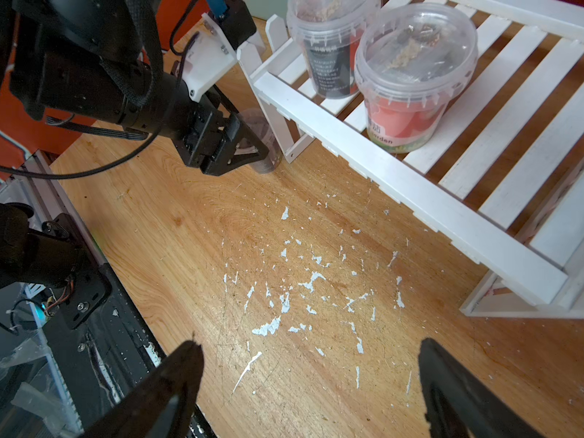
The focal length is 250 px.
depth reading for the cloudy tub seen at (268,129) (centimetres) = 32.9
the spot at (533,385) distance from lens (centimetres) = 21.7
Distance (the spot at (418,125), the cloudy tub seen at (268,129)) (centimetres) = 21.4
